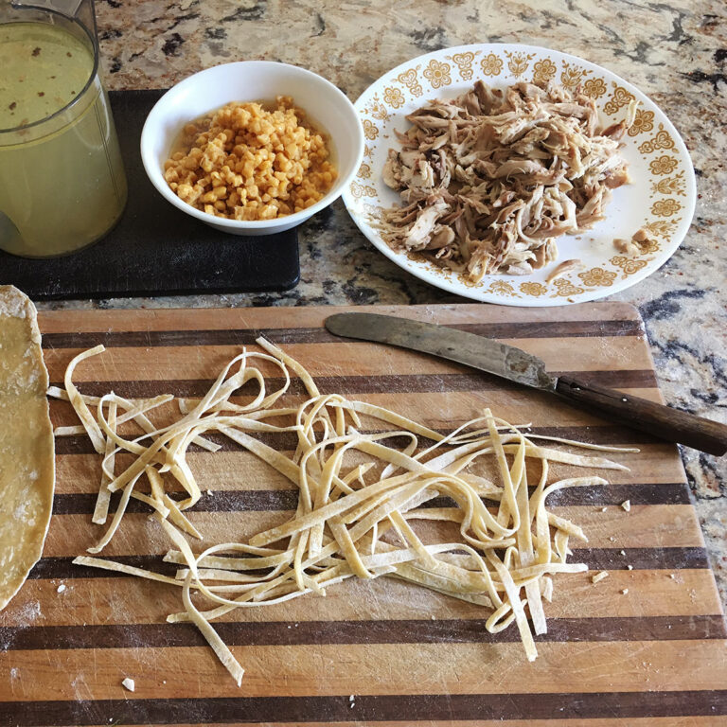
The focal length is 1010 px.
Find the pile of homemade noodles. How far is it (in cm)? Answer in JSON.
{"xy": [341, 498], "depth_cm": 57.4}
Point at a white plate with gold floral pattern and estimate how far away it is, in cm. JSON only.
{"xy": [593, 247], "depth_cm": 65.4}
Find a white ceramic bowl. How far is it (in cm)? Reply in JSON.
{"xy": [254, 88], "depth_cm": 69.1}
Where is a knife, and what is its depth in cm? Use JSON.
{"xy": [535, 377], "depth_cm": 59.8}
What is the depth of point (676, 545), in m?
0.559
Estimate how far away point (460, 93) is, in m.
0.731
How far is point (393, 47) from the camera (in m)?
0.791
